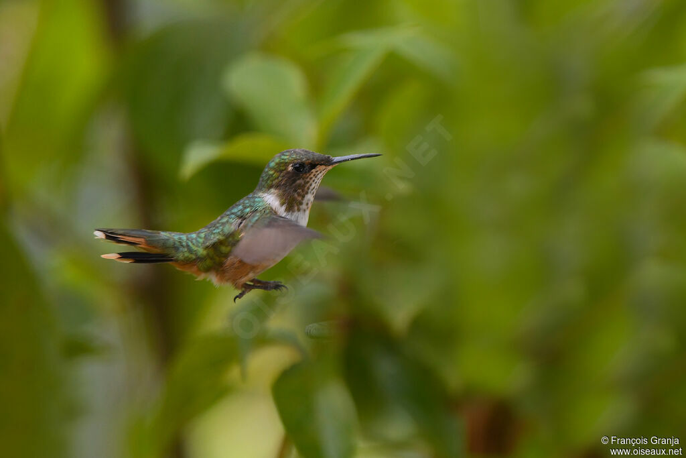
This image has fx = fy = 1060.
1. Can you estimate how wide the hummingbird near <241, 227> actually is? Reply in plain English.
The hummingbird near <241, 227> is roughly 0.023 meters across.
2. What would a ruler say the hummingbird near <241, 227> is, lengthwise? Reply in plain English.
The estimate for the length of the hummingbird near <241, 227> is 0.073 meters.
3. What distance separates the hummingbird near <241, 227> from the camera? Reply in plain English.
From the lens, the hummingbird near <241, 227> is about 0.274 meters away.
